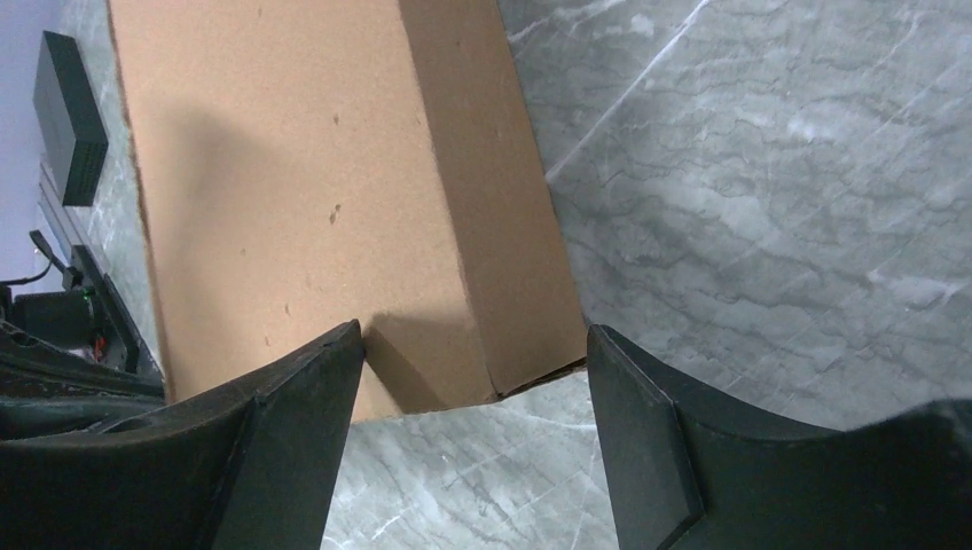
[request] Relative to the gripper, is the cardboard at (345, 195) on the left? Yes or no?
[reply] yes
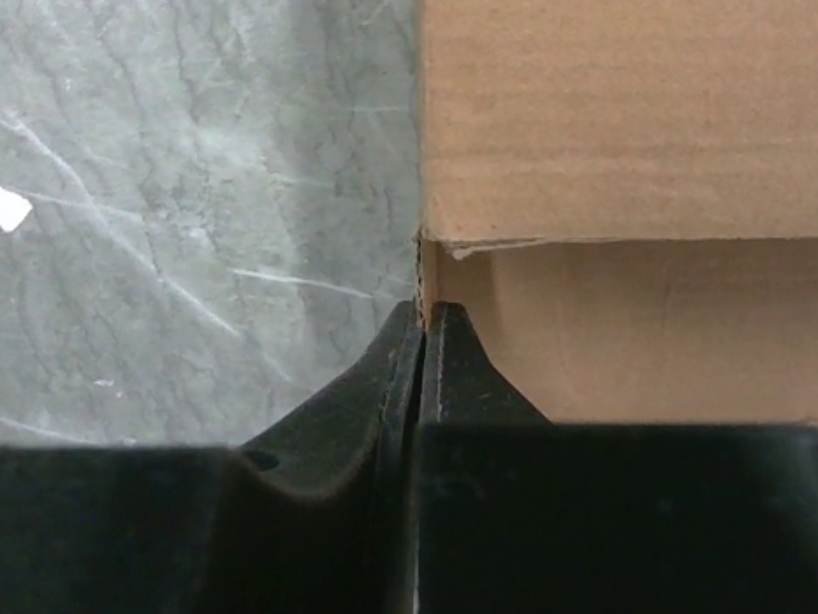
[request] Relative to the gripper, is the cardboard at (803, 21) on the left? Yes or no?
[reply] no
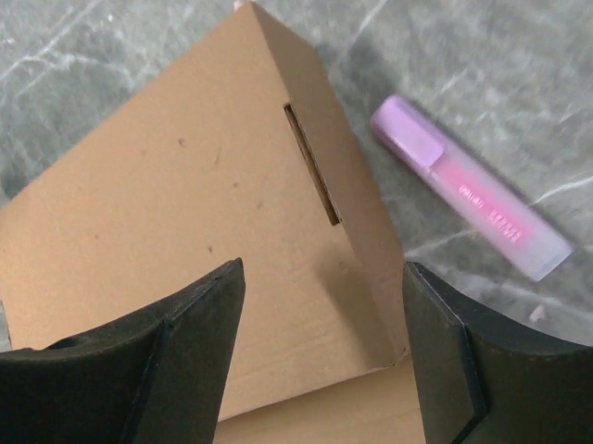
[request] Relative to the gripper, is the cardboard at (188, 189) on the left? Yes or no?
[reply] yes
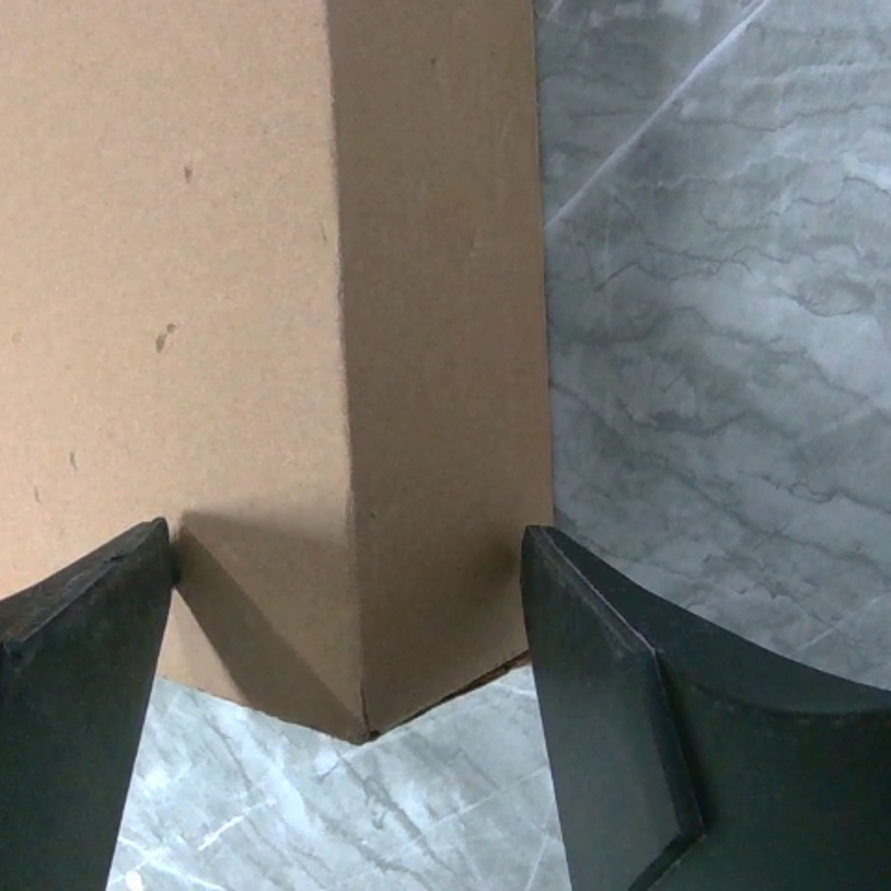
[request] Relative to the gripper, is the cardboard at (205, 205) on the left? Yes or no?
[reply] yes
